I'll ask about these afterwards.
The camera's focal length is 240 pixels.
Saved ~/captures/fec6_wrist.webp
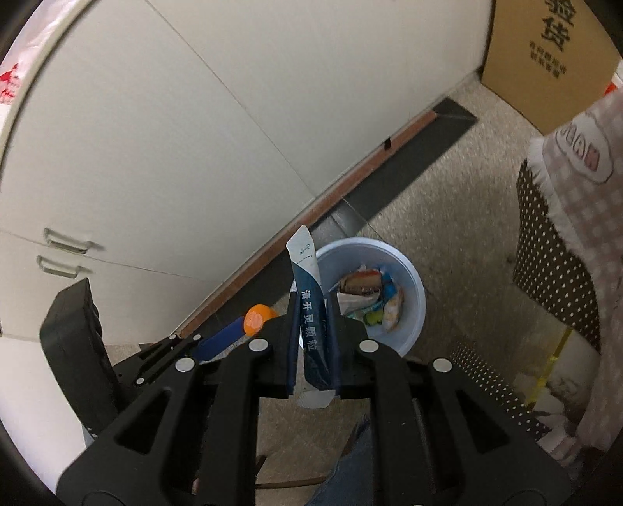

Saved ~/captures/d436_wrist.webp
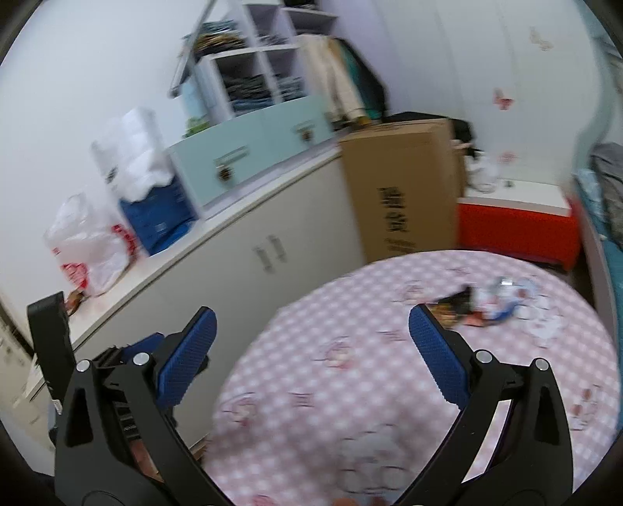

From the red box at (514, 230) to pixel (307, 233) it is 1062 mm.
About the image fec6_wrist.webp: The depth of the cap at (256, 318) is 188 mm.
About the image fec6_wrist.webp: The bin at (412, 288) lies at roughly 415 mm from the camera.
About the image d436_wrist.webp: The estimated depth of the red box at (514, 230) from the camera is 917 mm.
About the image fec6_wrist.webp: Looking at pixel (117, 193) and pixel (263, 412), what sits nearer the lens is pixel (117, 193).
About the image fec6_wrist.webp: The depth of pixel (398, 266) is 434 mm.
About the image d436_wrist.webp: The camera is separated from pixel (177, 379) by 66 mm.
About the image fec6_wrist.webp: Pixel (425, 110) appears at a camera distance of 660 mm.
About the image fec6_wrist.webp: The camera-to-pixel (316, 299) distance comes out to 119 mm.
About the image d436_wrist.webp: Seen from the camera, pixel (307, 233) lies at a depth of 993 mm.
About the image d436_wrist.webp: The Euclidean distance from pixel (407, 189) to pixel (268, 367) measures 839 mm.
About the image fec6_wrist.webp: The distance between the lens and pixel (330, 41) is 297 mm.
